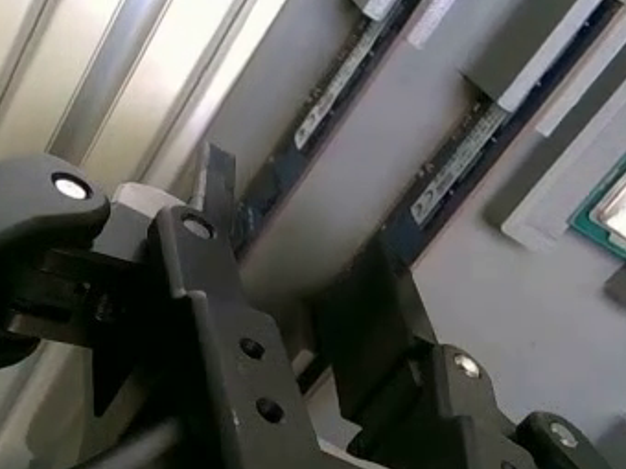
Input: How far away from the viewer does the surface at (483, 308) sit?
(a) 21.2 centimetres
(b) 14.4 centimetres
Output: a
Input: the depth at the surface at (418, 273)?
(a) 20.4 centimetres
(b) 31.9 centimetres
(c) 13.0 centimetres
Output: a
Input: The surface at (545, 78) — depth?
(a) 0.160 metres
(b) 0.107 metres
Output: a
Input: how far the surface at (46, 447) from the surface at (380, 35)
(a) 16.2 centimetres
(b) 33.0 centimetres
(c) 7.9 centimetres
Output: a
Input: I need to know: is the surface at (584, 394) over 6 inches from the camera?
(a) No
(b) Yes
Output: b
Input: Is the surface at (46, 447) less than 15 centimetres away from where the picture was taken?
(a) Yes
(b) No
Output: b
